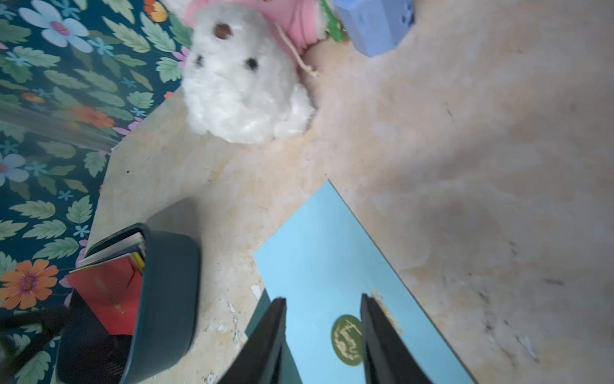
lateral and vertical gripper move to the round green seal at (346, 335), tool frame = Right by 2.3cm and down by 8.0cm.
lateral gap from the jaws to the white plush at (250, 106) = Left by 6.4cm.
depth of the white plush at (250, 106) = 20.5cm.
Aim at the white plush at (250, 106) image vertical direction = Up.
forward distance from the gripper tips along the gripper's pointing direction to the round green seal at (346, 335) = 3.8cm.
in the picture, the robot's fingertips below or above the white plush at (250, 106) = Below.
